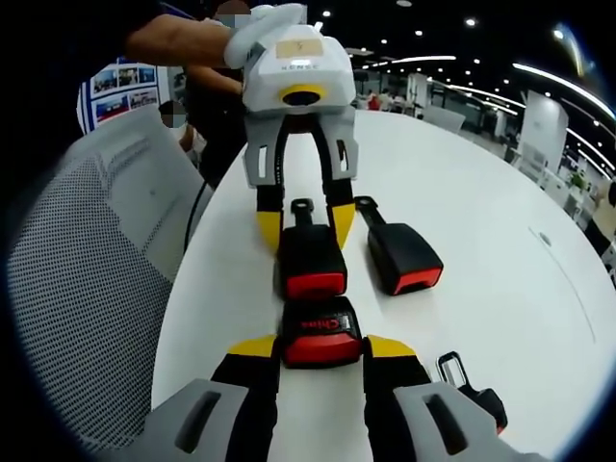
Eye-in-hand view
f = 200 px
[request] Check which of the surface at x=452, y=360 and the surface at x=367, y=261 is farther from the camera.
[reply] The surface at x=367, y=261 is the farther one.
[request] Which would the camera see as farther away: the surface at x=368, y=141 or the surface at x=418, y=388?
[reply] The surface at x=368, y=141 sits farther back.
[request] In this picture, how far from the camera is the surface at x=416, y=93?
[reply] The surface at x=416, y=93 sits about 410.1 cm away.
